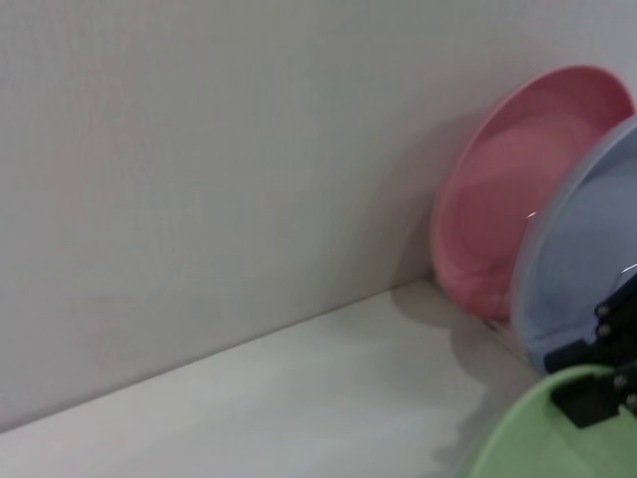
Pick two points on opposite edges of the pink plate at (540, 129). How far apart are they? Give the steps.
Real size ≈ 18.8 cm
Opposite edges: (448, 292), (589, 65)
Size in the image = √((589 - 448)² + (292 - 65)²) = 267 px
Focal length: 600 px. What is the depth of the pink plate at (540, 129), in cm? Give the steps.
Distance = focal length × real size / size in the image = 600 × 18.8 / 267 = 42.2 cm
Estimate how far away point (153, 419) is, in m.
0.431
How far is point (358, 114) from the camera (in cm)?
40.5
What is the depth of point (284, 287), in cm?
46.8
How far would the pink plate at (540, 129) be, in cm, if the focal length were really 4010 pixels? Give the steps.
Distance = focal length × real size / size in the image = 4010 × 18.8 / 267 = 282.4 cm
